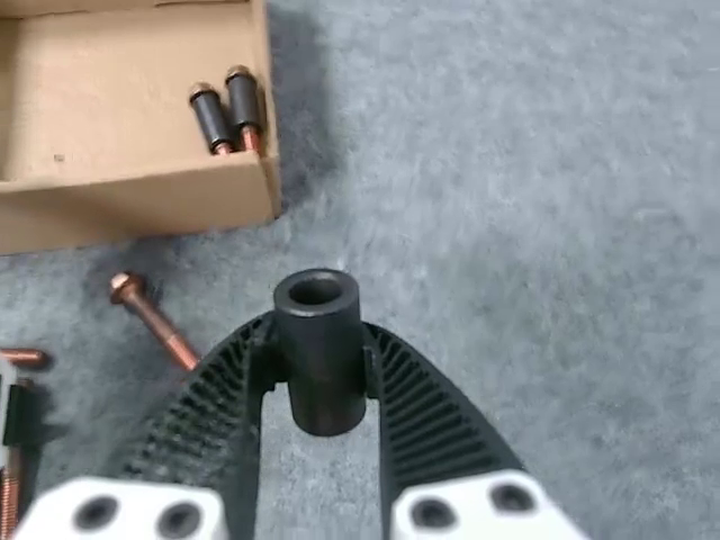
- Tell me the depth offset from the spot at pixel (359, 350) to the spot at pixel (414, 152). Measure in millimeters. Reply in plain English.
- Around 186 millimetres deeper.
- Tell me the depth offset from the spot at pixel (372, 509) to the spot at pixel (522, 239). Measure in millimeters. Reply in plain English.
- Around 51 millimetres deeper.
- Tell me the depth offset from the spot at pixel (232, 432) to the spot at pixel (80, 228). Measure in millimeters. Reply in plain English.
- Around 176 millimetres deeper.
- How far does the spot at pixel (414, 152) sit from the spot at pixel (522, 239) (millimeters)? Reply in plain English.
- Best guess: 82 millimetres.
- how far is the spot at pixel (80, 228) from the spot at pixel (372, 509) in real life
Measure in millimeters. Reply in plain English.
- About 204 millimetres.
- I need to know if the spot at pixel (342, 408) is closer than 300 millimetres to the camera. (yes/no)
- yes
